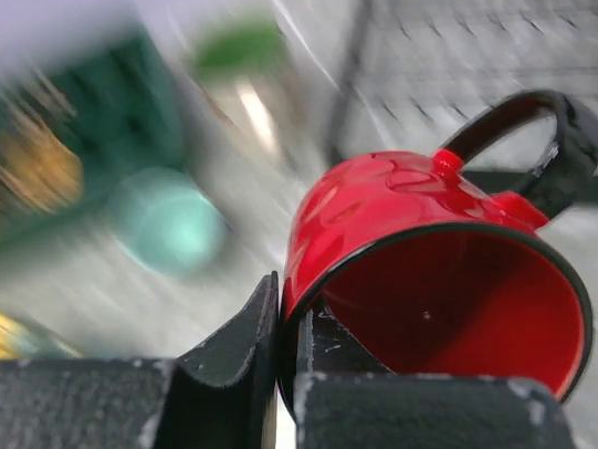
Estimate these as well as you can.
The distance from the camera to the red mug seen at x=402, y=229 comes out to 10 cm.
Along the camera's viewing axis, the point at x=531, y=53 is 45 cm out.
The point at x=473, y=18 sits 50 cm from the camera.
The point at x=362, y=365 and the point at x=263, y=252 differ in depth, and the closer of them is the point at x=362, y=365.
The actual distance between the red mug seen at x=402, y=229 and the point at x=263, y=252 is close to 34 cm.
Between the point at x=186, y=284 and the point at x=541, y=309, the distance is 36 cm.
